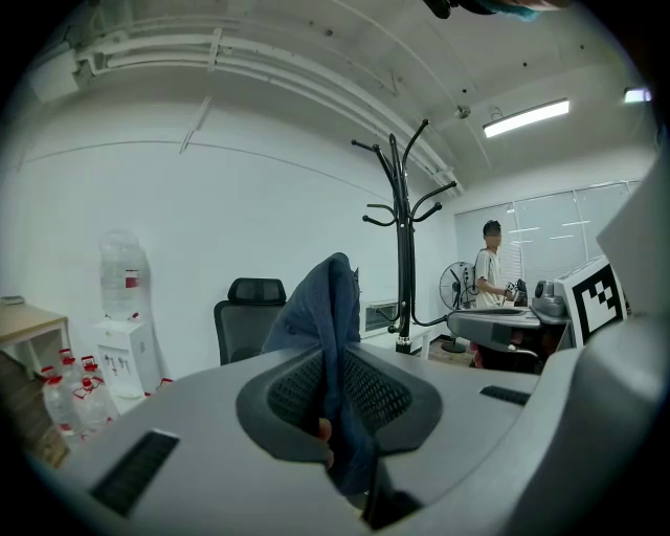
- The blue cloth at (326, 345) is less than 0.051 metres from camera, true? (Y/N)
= N
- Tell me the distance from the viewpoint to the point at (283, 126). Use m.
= 1.242
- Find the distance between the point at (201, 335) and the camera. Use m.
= 0.869
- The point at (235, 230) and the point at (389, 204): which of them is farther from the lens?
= point at (389, 204)
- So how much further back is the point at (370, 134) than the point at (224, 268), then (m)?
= 0.927
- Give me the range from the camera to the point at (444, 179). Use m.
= 2.108
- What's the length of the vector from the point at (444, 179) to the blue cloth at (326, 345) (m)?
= 3.082
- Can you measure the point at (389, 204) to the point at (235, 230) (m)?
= 1.821
